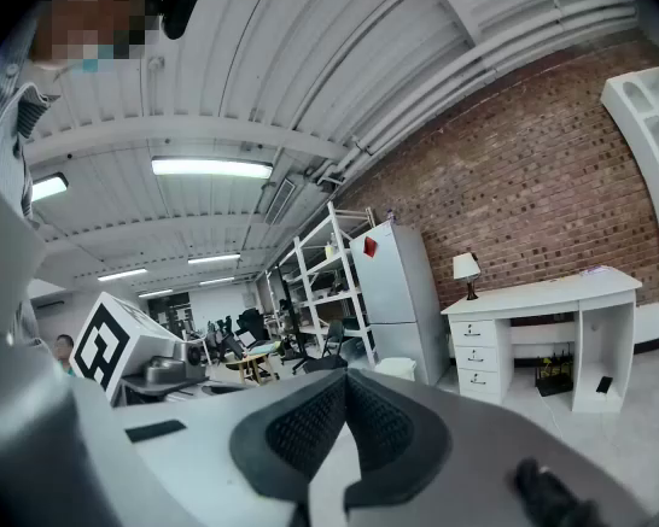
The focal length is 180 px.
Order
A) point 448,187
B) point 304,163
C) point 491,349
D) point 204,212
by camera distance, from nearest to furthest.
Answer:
1. point 491,349
2. point 448,187
3. point 304,163
4. point 204,212

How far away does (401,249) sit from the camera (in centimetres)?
147.3

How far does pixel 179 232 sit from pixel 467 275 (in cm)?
482.6

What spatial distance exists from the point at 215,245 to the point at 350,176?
393.9cm

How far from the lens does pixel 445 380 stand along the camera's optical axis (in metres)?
1.306

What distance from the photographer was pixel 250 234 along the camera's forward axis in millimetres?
4488

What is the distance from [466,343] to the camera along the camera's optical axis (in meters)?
1.018

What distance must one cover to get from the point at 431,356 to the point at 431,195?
1613mm

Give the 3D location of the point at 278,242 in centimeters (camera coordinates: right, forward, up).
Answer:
(-152.8, 538.6, 61.9)

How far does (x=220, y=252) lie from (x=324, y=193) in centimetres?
383.1

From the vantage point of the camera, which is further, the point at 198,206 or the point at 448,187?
the point at 198,206

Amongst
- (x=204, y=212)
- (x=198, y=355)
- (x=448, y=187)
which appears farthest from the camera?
(x=204, y=212)

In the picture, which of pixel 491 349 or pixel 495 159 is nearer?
pixel 491 349

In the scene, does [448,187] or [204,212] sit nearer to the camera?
[448,187]

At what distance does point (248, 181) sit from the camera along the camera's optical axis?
2.685m

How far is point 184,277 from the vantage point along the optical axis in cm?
451.9

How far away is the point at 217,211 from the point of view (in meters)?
3.201

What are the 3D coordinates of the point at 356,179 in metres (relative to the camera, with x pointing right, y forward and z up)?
(0.392, 2.625, 1.280)

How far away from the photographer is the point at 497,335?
84.9cm

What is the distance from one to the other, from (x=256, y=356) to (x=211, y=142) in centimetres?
237.8

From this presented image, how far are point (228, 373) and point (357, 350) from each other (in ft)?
8.820

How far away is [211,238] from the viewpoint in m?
4.073

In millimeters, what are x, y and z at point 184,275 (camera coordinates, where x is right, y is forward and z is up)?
(-4163, 4528, -269)
